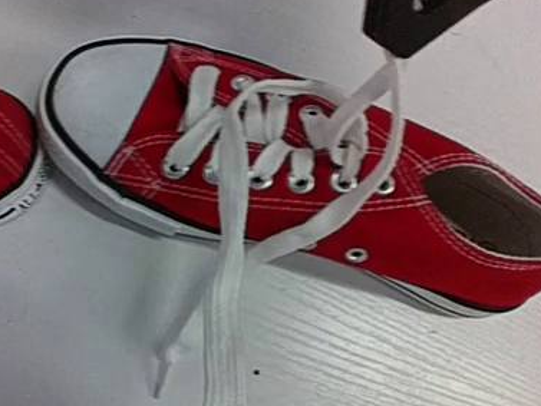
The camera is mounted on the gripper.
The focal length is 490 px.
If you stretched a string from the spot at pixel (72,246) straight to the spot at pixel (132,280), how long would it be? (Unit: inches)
1.3 inches

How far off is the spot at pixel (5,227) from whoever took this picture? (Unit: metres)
0.208 metres

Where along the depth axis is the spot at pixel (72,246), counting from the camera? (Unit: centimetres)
21.2 centimetres

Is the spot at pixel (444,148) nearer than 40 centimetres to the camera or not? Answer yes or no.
Yes

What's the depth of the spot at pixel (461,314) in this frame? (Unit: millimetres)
220 millimetres

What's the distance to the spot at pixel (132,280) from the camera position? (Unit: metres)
0.212 metres

